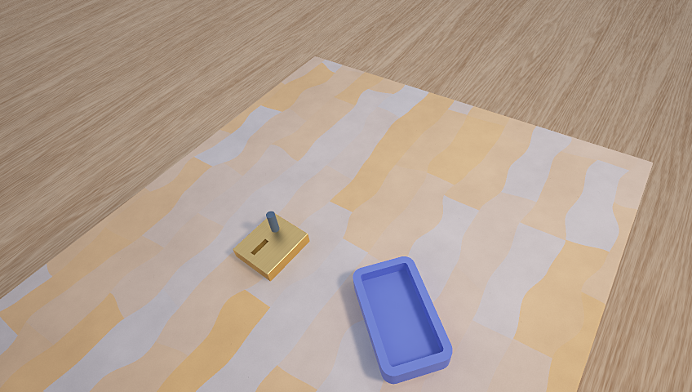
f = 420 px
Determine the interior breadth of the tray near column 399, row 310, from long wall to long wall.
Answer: 5.0 centimetres
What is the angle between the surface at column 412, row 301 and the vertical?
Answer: 90°
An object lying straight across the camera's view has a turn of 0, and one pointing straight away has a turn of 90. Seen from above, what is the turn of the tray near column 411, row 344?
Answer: 75°
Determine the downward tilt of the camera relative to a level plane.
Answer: 48°
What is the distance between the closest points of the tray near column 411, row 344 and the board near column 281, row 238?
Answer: 7.6 centimetres
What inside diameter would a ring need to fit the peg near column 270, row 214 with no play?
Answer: 1.0 centimetres
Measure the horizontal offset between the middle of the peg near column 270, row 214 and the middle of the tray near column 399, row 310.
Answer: 17.1 centimetres
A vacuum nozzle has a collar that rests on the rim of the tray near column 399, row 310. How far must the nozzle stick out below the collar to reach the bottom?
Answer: 1.3 centimetres
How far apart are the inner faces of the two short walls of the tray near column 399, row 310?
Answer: 9.6 centimetres
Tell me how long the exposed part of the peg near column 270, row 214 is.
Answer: 2.6 centimetres
